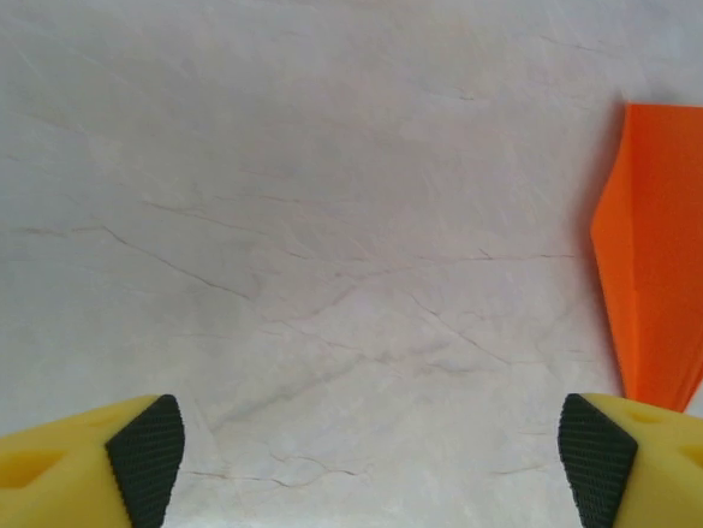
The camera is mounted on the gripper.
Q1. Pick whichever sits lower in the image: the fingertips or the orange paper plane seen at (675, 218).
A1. The fingertips

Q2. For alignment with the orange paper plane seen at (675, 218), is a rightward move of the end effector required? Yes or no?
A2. Yes

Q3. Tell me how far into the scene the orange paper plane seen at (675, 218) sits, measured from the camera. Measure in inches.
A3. 9.5

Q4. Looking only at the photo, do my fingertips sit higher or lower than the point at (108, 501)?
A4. Higher

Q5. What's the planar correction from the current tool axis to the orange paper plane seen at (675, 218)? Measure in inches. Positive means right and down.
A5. [6.3, 0.9]

